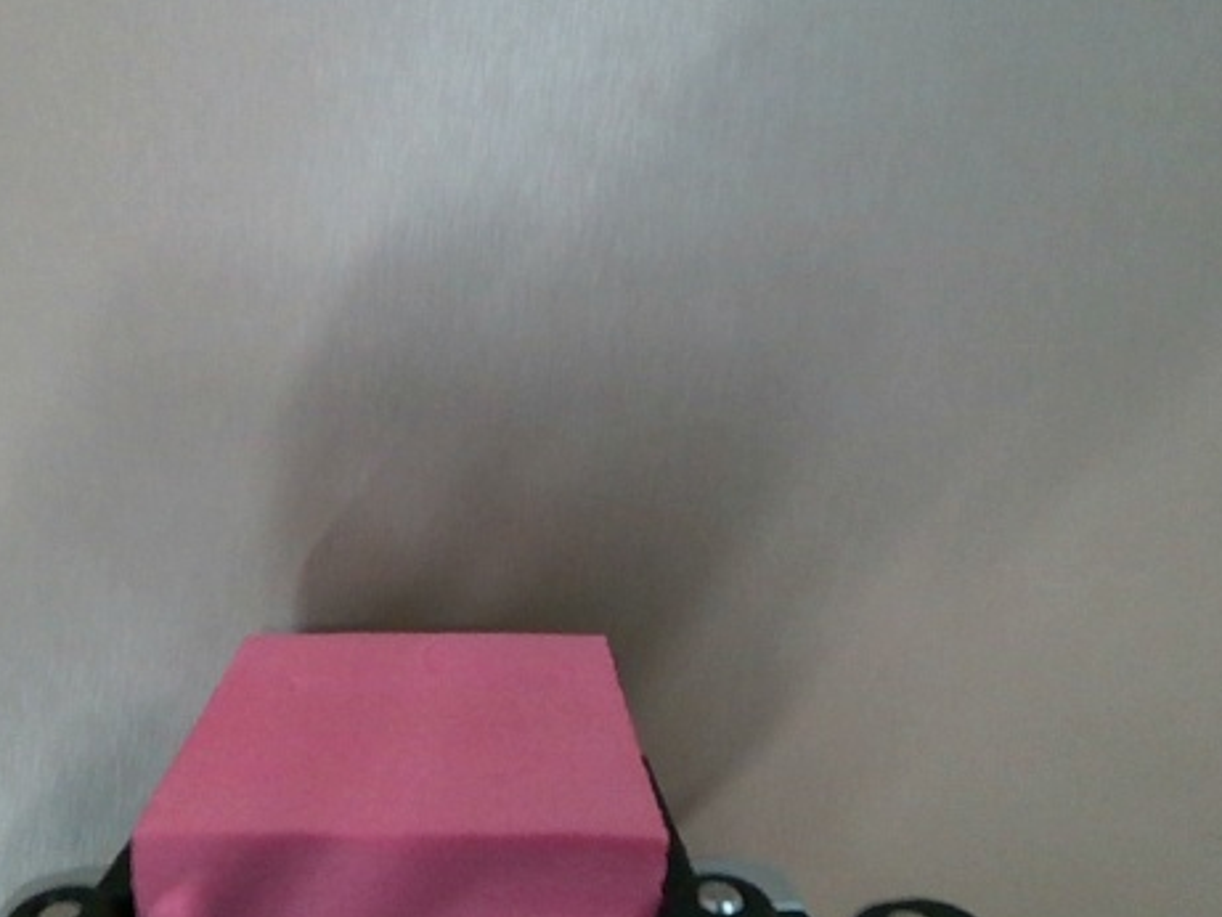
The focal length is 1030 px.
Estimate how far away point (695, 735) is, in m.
0.183
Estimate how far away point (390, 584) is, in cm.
17.9
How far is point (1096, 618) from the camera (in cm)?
18.1
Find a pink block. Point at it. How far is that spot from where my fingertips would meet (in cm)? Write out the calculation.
Where the fingertips would meet: pixel (415, 793), depth ≈ 16.4 cm
Pink block: pixel (398, 841), depth ≈ 11.1 cm
Forward = object depth − fingertip depth = 11.1 − 16.4 = -5.3 cm
Right of the fingertips ≈ 0.2 cm
Down from the fingertips ≈ -1.4 cm
Total distance = √(forward² + right² + down²) = √((-5.3)² + 0.2² + (-1.4)²) = 5.5 cm
